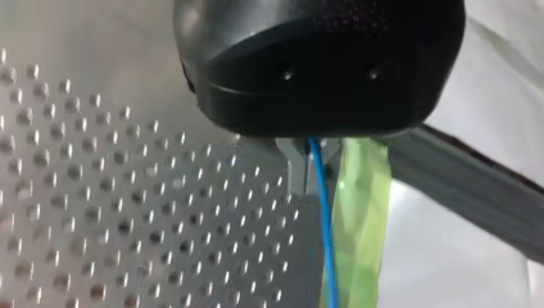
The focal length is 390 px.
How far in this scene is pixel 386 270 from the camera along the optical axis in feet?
1.03

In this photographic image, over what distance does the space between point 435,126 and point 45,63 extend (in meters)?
0.35

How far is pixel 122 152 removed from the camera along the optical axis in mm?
258

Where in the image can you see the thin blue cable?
(326, 231)

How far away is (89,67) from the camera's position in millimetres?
268

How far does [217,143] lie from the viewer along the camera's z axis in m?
0.29

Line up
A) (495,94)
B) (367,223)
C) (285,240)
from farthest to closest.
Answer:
(495,94)
(367,223)
(285,240)

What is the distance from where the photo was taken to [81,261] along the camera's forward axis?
0.23 metres

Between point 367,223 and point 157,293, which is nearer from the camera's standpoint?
point 157,293

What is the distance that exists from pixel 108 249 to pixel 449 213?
291 millimetres

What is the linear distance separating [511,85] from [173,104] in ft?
1.43

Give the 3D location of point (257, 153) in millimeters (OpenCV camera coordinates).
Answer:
(-15, -10, 302)

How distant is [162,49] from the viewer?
0.973 ft

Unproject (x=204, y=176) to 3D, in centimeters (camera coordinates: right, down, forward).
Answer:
(-5.1, 0.7, 27.7)

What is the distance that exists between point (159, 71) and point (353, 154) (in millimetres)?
172

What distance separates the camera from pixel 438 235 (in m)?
0.35

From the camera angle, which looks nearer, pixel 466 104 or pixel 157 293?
pixel 157 293

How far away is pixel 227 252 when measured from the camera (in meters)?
0.27
